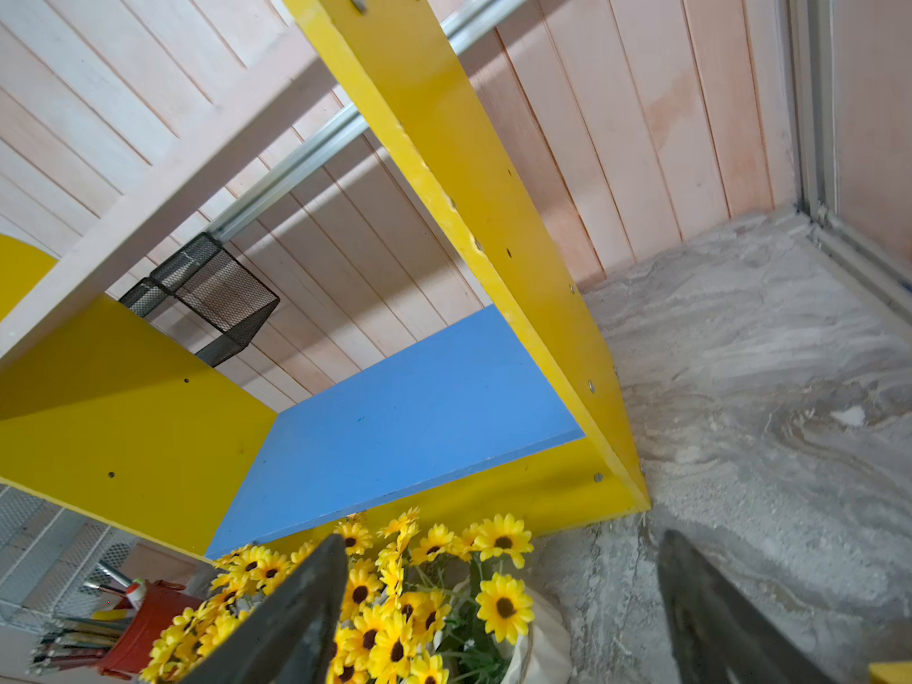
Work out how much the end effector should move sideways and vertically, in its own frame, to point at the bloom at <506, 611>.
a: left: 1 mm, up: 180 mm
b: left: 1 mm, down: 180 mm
b
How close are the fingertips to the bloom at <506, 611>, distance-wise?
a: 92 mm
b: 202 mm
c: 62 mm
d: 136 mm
b
